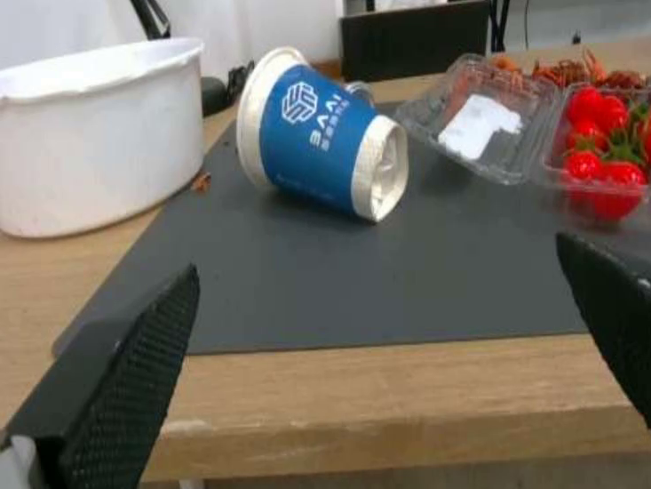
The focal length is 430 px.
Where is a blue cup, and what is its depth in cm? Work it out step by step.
Pixel: (322, 140)
Endpoints: (242, 96), (402, 196)
Size in the image = √((402 − 242)² + (196 − 96)²) = 189 px
Physical size ≈ 13.6 cm
Distance = focal length × physical size ÷ size in the image = 430 × 13.6 ÷ 189 = 30.9 cm
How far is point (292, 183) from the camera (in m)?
0.330
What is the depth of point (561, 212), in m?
0.295
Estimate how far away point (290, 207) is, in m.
0.353
